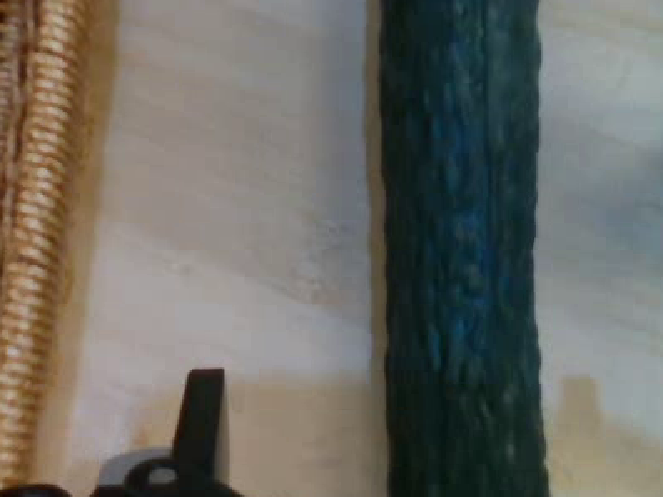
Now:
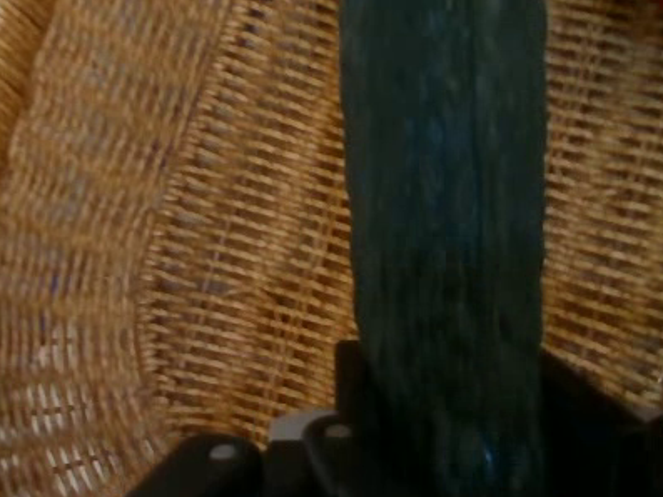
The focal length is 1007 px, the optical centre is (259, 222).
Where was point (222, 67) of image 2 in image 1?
out of view
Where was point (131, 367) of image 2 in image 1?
out of view
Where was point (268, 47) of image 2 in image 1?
out of view
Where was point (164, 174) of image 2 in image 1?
out of view
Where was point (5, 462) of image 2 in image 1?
out of view
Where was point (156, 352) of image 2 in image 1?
out of view
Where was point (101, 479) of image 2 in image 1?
out of view
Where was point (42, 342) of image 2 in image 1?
out of view
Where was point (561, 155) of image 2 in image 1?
out of view
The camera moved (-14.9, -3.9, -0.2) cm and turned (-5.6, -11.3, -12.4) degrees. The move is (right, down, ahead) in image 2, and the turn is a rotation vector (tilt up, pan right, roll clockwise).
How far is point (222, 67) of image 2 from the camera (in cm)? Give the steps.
In image 1: out of view, so can't triangulate
Estimated depth ≈ 33.8 cm
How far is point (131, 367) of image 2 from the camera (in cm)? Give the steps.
In image 1: out of view, so can't triangulate
Estimated depth ≈ 33.0 cm
